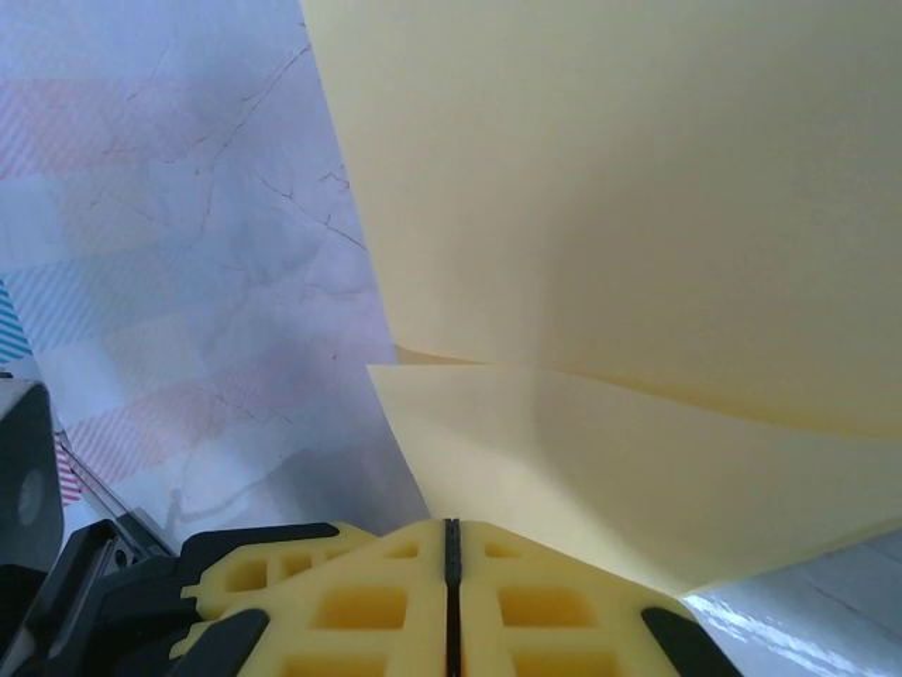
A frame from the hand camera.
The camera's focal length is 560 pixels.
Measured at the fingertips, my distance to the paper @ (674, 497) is 4 cm.
